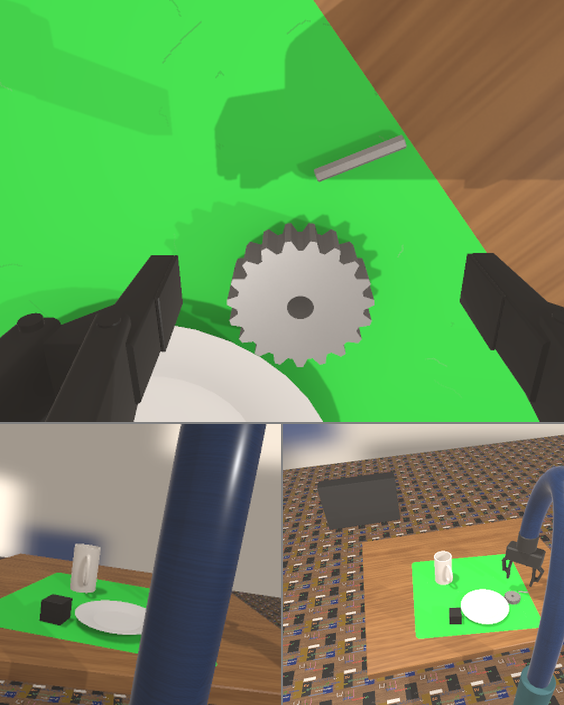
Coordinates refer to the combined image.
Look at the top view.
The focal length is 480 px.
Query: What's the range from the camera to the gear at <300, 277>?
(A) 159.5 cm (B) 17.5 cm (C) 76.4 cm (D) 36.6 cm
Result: B
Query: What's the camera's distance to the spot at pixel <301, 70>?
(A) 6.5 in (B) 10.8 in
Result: A
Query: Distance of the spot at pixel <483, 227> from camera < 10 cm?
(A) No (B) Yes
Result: A
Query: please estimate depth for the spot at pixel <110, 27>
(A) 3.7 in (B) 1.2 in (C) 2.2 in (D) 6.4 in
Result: D
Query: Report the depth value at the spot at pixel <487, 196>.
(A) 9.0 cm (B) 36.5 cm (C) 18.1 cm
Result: C
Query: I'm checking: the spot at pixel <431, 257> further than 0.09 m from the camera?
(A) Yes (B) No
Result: A
